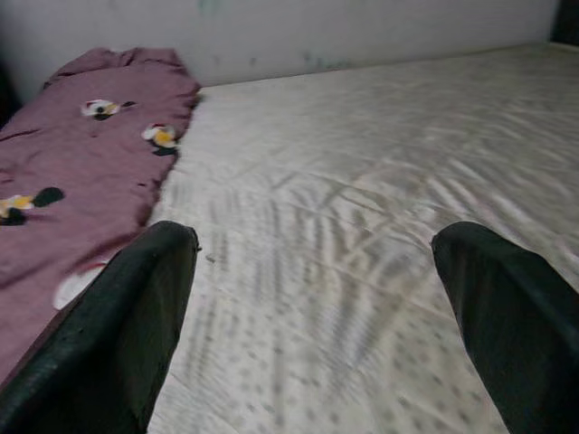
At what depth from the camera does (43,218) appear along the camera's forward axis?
56.8 cm

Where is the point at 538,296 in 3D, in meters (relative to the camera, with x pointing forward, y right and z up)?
(0.065, 0.044, -0.015)

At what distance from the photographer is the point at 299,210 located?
54.9cm

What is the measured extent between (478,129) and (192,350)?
66.6 centimetres

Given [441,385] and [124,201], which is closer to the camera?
[441,385]

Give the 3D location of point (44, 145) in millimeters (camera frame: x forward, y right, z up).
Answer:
(821, -541, 152)

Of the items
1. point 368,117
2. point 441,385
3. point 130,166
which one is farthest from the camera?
point 368,117

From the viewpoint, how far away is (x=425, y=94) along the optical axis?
94.3 cm

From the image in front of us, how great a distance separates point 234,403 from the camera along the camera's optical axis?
0.31 meters

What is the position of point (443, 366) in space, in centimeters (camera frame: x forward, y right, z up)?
(31.7, 13.3, -13.1)

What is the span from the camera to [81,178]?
67.4cm

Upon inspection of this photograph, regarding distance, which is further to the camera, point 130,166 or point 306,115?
point 306,115

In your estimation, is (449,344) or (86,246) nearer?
(449,344)

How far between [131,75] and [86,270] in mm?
817

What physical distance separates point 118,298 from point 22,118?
43.75 inches

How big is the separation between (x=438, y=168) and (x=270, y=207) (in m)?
0.29

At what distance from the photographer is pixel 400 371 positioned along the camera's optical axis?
0.32 meters

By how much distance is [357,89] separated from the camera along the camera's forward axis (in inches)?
40.95

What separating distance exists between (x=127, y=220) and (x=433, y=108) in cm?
69.7

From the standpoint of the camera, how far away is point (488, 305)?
79 mm

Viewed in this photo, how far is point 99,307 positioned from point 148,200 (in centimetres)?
56.6

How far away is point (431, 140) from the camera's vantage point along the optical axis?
0.70m

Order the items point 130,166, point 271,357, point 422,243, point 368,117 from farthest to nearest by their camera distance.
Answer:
point 368,117 → point 130,166 → point 422,243 → point 271,357
